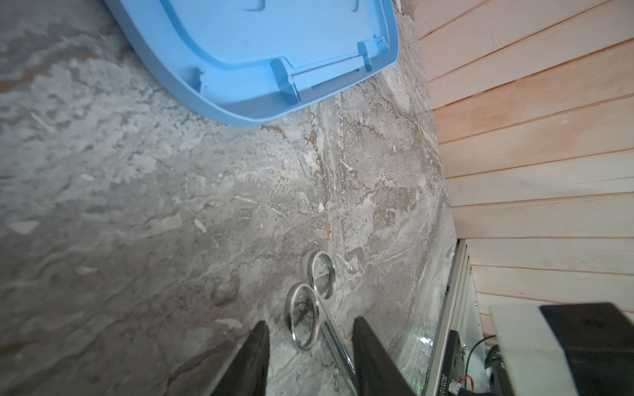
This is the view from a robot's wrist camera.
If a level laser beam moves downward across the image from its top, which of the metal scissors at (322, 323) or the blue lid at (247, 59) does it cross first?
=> the blue lid
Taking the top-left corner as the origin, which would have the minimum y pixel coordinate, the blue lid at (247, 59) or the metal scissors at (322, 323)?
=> the blue lid
